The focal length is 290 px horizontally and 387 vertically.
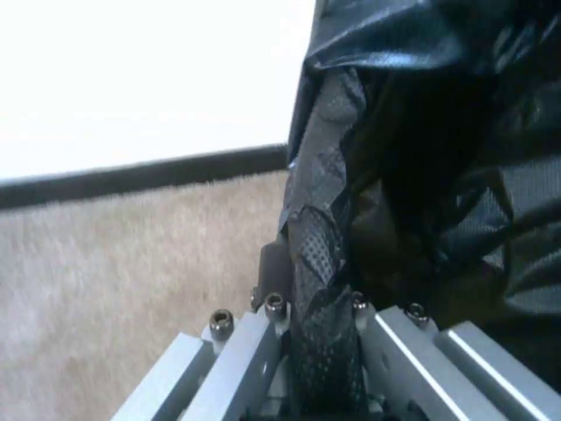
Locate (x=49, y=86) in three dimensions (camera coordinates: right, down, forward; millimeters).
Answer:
(-341, -143, 419)

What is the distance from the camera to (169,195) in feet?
1.92

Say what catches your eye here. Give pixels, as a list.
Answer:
- dark film [327, 327]

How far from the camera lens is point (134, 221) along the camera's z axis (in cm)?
55.3

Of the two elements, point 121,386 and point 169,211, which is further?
point 169,211

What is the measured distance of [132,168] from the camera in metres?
0.55

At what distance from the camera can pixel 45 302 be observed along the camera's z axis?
1.540 feet

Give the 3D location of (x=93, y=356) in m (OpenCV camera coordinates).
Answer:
(-0.283, 0.163, 0.431)

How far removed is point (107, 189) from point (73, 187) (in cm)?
5.9

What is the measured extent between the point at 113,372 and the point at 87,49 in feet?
1.16

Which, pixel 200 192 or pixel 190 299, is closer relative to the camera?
pixel 190 299

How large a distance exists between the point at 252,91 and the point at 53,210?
1.418 ft

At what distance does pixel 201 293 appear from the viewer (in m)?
0.49

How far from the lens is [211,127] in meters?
0.53

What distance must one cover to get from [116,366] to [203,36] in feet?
1.29

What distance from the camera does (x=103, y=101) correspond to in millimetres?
453

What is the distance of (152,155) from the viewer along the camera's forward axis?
0.54 m

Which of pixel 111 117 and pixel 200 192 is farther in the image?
pixel 200 192
